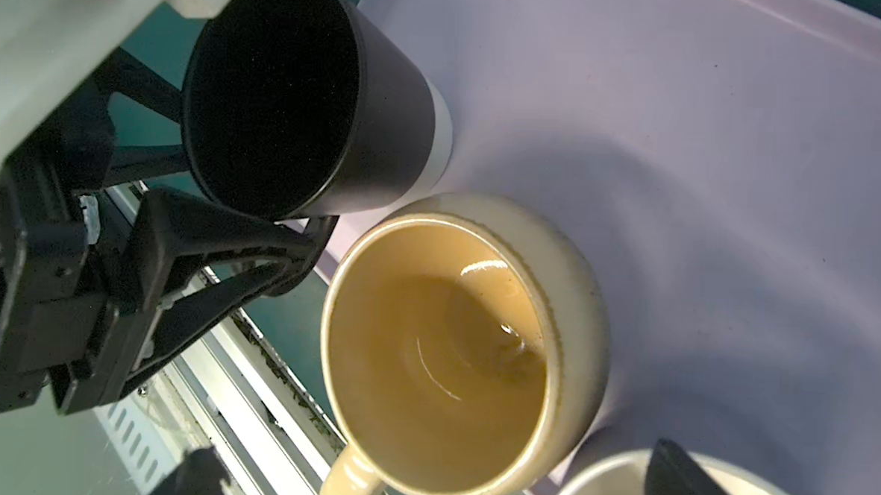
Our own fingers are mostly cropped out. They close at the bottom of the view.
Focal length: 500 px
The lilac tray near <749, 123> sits nineteen centimetres from the gripper's fingertips.
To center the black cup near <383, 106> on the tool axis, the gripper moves one centimetre left and three centimetres up.
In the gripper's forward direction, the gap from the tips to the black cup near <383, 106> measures twelve centimetres.
